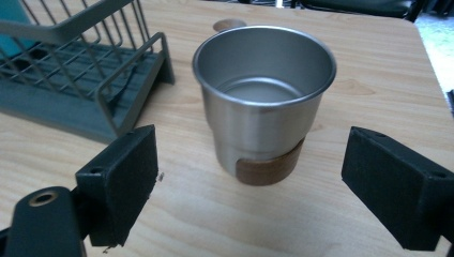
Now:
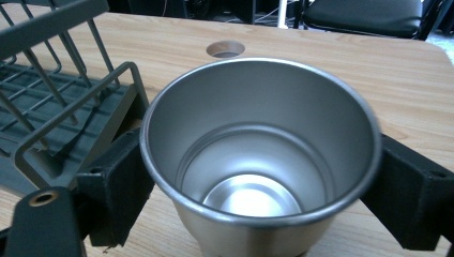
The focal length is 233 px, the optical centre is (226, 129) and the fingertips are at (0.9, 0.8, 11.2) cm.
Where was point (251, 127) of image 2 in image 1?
[256, 77]
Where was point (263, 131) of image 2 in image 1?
[265, 80]
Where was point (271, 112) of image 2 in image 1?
[270, 66]
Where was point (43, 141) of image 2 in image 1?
[108, 88]
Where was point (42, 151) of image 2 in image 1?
[105, 96]
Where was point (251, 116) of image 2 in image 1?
[255, 68]
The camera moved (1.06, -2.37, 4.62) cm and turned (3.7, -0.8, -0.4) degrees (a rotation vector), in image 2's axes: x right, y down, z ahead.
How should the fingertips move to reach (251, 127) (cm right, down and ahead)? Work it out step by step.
Match in image 1: (256, 77)
Lens distortion: small
Without the rotation = (256, 77) rotated by (-3.7, 0.8, 0.4) degrees = (259, 93)
Parallax in y = 93 - 127 = -34 px
Pixels from centre = 93 - 129 = -36 px
Depth = (focal length * move down - pixels from centre * move ahead) / parallax = (233 * (-2.37) - (-36) * 4.62) / (-34) = (-552.21 - (-166.32)) / (-34) = -385.89 / (-34) = 11.3 cm
Right of the camera = (x - centre x) * depth / focal length = (251 - 226) * 11.3 / 233 = 1.2 cm
Down from the camera = (y - centre y) * depth / focal length = (127 - 129) * 11.3 / 233 = -0.1 cm
Offset = (right, down, depth) - fingertips = (1.2, -0.1, 11.3) - (0.9, 0.8, 11.2) = (0.3, -0.9, 0.1) cm
Between the fingers? yes
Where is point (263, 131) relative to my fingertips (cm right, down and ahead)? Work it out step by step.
Match in image 1: (265, 80)
Lens distortion: small
Without the rotation = (265, 80) rotated by (-3.7, 0.8, 0.4) degrees = (268, 96)
Parallax in y = 96 - 131 = -35 px
Pixels from centre = 96 - 129 = -33 px
Depth = (focal length * move down - pixels from centre * move ahead) / parallax = (233 * (-2.37) - (-33) * 4.62) / (-35) = (-552.21 - (-152.46)) / (-35) = -399.75 / (-35) = 11.4 cm
Right of the camera = (x - centre x) * depth / focal length = (263 - 226) * 11.4 / 233 = 1.8 cm
Down from the camera = (y - centre y) * depth / focal length = (131 - 129) * 11.4 / 233 = 0.1 cm
Offset = (right, down, depth) - fingertips = (1.8, 0.1, 11.4) - (0.9, 0.8, 11.2) = (0.9, -0.7, 0.2) cm
Between the fingers? yes
